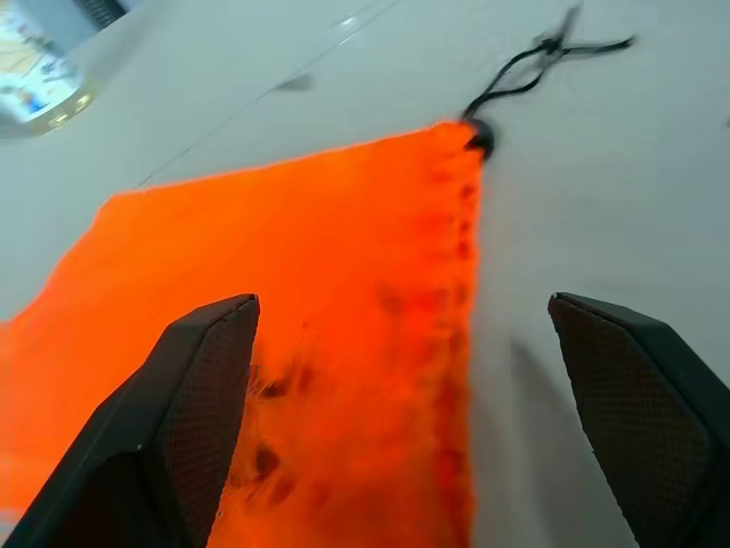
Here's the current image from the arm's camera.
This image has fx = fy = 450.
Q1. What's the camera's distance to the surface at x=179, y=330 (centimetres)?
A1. Approx. 7.5 cm.

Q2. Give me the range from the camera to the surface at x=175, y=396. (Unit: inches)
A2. Approx. 2.4 in.

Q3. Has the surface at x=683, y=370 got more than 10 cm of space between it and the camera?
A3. No.

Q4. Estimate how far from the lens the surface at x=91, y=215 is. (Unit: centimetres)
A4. Approx. 27.2 cm.

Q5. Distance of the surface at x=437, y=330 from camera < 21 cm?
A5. Yes.

